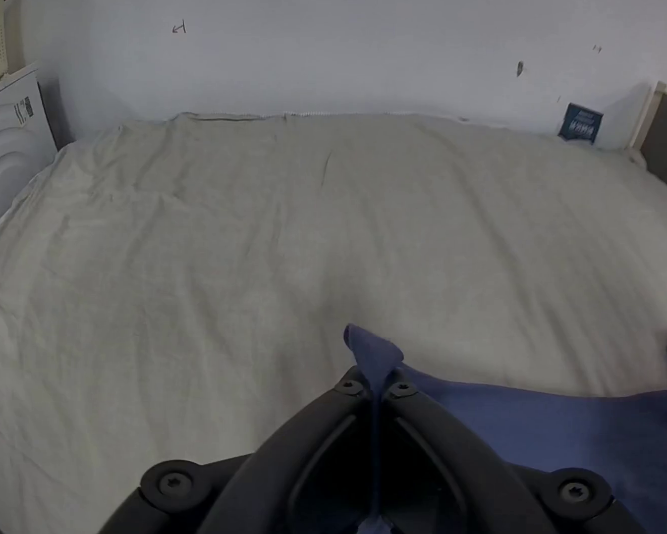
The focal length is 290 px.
Q: Camera distance of the spot at pixel (382, 199)?
1. 168.5 centimeters
2. 39.1 centimeters
3. 103.5 centimeters
4. 63.6 centimeters
A: 2.
Q: For this photo, is the spot at pixel (198, 87) or the spot at pixel (196, 36) closer to the camera?
1. the spot at pixel (198, 87)
2. the spot at pixel (196, 36)
A: 2.
Q: For the spot at pixel (229, 185) and the spot at pixel (273, 241), which is farther from the camera?
1. the spot at pixel (229, 185)
2. the spot at pixel (273, 241)
A: 1.
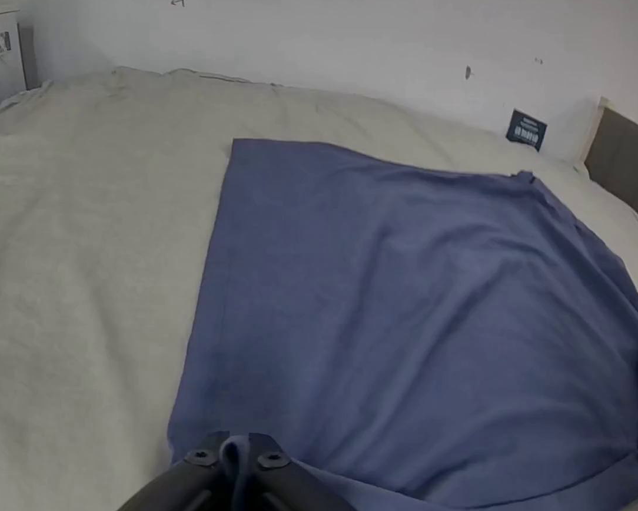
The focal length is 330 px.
Q: Camera distance of the spot at pixel (487, 62)?
1. 99.3 centimeters
2. 197.9 centimeters
A: 1.
Q: For this photo, is the spot at pixel (250, 217) or the spot at pixel (213, 373) closer to the camera?
1. the spot at pixel (250, 217)
2. the spot at pixel (213, 373)
A: 2.
Q: For the spot at pixel (9, 485) and the spot at pixel (47, 319), which is farther from the camera?
1. the spot at pixel (9, 485)
2. the spot at pixel (47, 319)
A: 2.
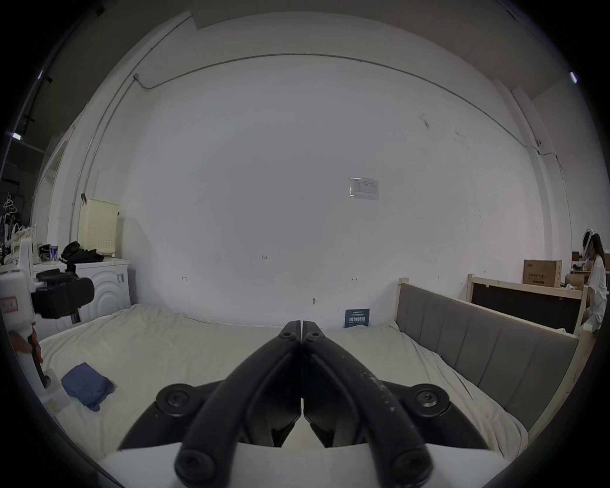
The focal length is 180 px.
Q: Camera distance of the spot at pixel (206, 208)?
1. 80.8 centimeters
2. 54.6 centimeters
3. 119.5 centimeters
A: 3.
Q: For this photo, is the spot at pixel (443, 277) or the spot at pixel (159, 336) closer to the camera?
1. the spot at pixel (159, 336)
2. the spot at pixel (443, 277)
A: 1.
